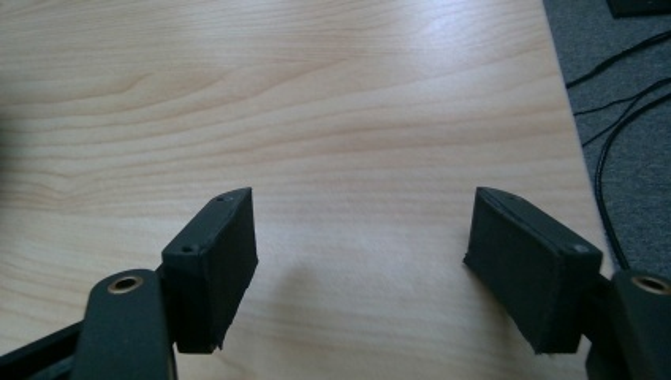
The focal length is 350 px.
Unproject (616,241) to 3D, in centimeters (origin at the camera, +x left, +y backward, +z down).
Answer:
(-63.8, -77.3, 11.8)

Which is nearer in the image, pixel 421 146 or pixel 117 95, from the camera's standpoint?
pixel 421 146

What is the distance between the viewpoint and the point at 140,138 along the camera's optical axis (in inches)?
6.41

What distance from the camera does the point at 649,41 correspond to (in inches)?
40.58

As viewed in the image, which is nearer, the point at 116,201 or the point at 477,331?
the point at 477,331

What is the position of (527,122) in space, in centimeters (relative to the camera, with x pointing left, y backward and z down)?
(-7.1, -12.6, -2.5)

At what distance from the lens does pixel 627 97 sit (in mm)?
953

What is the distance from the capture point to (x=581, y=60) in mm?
1047

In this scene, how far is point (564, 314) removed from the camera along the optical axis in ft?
0.208

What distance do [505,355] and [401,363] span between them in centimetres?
2.8

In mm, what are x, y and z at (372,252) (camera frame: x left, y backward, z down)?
(-12, -113, 21)

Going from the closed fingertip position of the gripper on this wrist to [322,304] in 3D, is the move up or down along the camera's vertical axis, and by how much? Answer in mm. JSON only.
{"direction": "down", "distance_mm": 30}

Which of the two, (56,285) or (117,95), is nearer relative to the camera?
(56,285)

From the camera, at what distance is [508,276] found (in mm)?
74

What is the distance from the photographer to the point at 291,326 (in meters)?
0.106

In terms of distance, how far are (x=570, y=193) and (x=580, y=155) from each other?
16 mm

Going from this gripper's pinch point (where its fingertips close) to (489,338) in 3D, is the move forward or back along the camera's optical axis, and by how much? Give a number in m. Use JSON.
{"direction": "back", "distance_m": 0.018}

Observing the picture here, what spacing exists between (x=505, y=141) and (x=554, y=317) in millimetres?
76

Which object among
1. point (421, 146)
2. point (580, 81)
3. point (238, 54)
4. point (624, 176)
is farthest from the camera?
point (580, 81)

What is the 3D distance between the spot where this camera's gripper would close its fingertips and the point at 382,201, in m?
0.012

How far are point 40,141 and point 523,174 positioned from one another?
0.741 ft

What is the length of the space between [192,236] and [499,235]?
0.067m

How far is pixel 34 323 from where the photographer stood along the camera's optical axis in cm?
12.4

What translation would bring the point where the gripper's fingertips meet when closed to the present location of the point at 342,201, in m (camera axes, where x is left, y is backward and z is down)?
(0.006, -0.012, -0.002)

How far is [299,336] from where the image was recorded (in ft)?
0.342

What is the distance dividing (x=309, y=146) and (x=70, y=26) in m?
0.217

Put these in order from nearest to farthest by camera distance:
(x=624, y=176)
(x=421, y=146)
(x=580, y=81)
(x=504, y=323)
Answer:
(x=504, y=323), (x=421, y=146), (x=624, y=176), (x=580, y=81)
